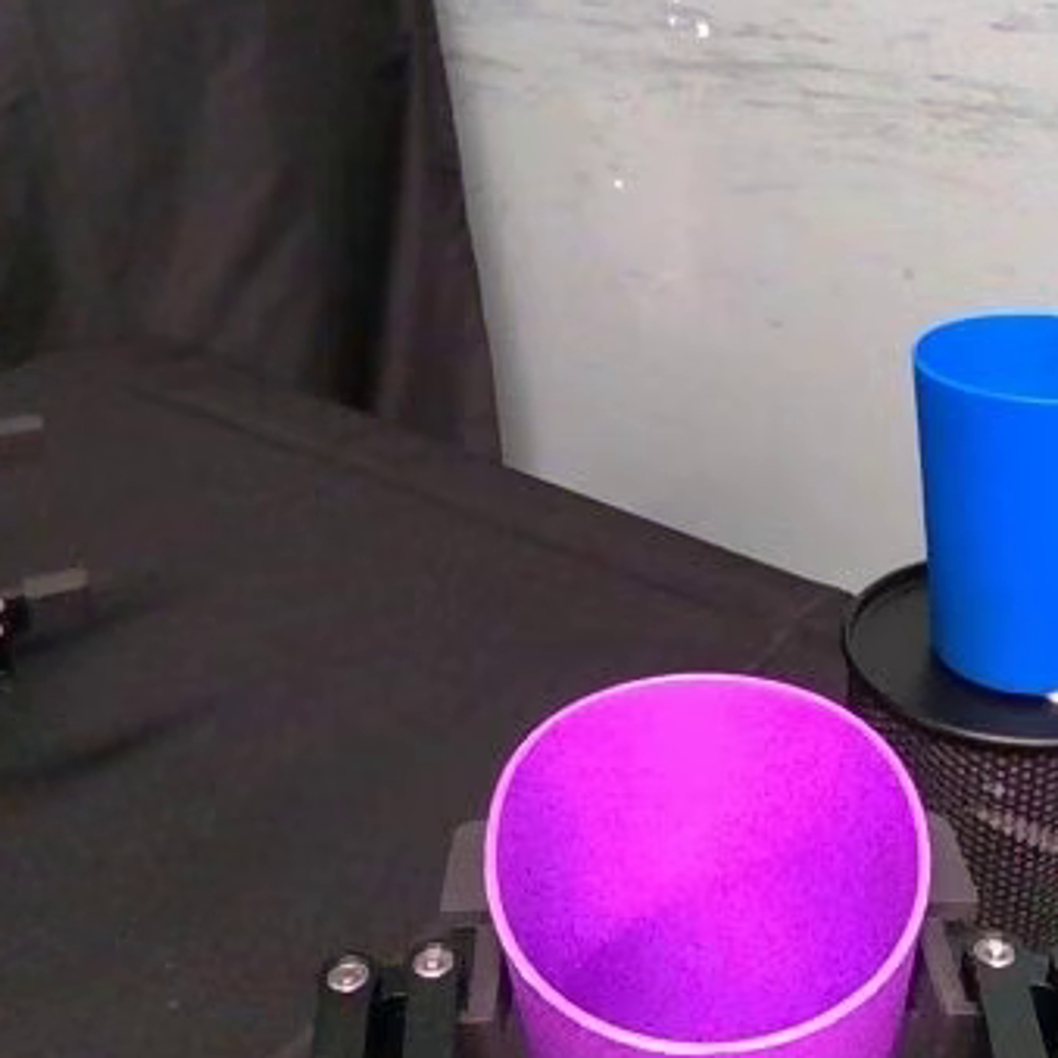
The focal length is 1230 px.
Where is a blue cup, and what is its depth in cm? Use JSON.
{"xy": [1047, 407], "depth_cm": 26.1}
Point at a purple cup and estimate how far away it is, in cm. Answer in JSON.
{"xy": [700, 841], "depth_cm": 17.3}
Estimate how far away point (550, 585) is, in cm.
54.4
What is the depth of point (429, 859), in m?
0.396
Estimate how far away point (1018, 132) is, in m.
0.676
